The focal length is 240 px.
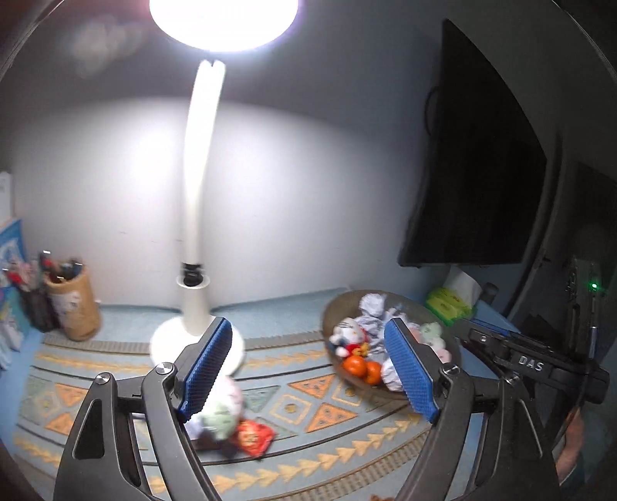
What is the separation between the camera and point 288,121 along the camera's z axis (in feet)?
1.13

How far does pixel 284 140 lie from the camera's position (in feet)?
1.17

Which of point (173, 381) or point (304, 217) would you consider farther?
point (304, 217)

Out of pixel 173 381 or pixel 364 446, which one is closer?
pixel 173 381

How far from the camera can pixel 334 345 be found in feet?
1.17

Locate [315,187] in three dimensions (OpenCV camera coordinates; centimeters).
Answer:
(1.7, -12.7, 41.7)

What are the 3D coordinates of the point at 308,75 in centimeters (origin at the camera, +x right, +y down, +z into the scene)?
(0.3, -30.7, 31.5)

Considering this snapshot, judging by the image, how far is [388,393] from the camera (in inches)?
11.34

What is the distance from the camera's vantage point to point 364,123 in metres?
0.39

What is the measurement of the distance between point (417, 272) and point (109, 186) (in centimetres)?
76.3

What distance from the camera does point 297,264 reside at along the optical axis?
475 millimetres

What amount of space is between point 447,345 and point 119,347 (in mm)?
601

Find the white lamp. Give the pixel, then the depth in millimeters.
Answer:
[196, 247], 308 millimeters

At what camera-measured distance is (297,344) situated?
41.9 centimetres

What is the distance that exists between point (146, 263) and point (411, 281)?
66.8 cm

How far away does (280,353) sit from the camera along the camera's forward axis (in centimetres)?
38.9

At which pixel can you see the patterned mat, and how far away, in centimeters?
(309, 409), 29.7 centimeters

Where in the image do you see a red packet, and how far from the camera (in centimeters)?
[252, 436], 22.2 centimeters

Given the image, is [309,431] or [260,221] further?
[260,221]

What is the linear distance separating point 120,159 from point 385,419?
0.58m
